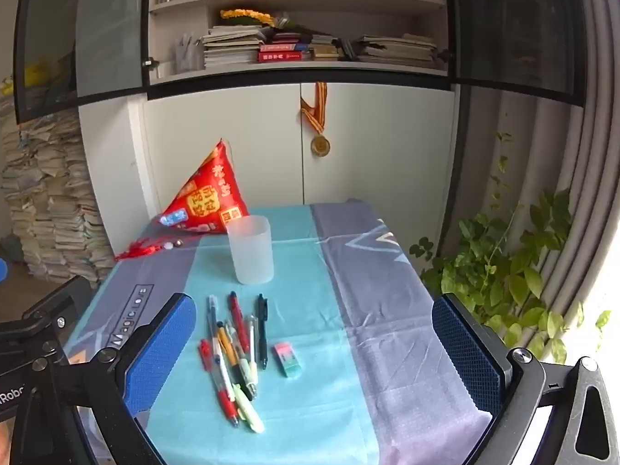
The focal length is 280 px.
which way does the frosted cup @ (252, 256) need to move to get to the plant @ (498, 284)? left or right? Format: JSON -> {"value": "right"}
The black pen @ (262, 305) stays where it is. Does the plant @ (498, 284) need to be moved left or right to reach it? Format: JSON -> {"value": "left"}
